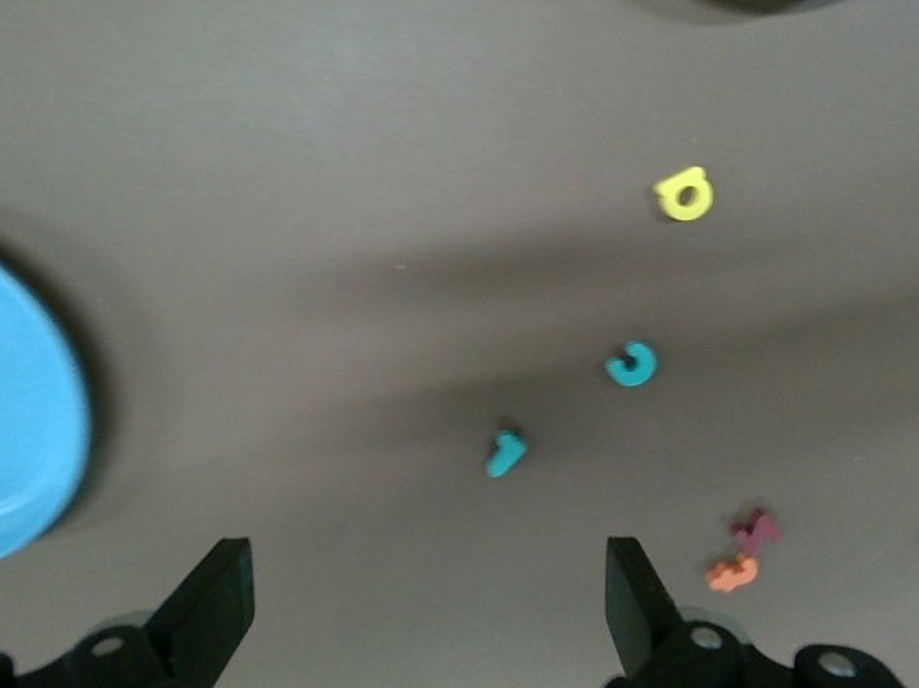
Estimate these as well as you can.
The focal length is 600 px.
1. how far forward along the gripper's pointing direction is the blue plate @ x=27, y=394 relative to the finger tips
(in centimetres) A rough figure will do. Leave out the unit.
15
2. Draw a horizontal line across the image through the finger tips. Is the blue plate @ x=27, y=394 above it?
yes
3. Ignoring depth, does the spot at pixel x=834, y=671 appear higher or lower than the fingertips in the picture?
lower
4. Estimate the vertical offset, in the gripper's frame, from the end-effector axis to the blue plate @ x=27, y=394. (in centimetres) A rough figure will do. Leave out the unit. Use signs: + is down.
-1
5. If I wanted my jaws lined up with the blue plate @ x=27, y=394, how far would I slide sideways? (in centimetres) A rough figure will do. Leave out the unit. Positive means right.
-22
